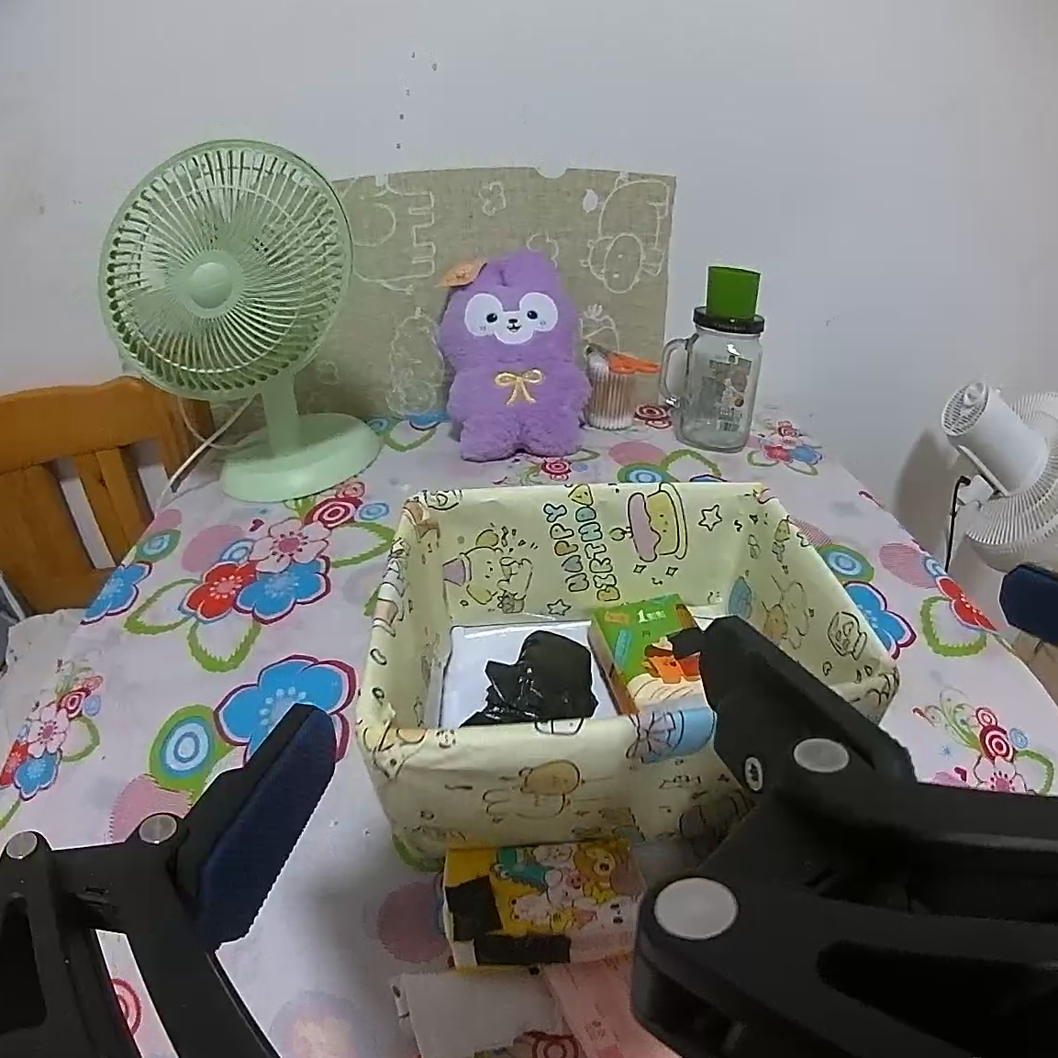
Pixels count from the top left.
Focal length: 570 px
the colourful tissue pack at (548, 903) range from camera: 17.3 cm
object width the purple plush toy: 11.9 cm
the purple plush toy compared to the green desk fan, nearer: The green desk fan
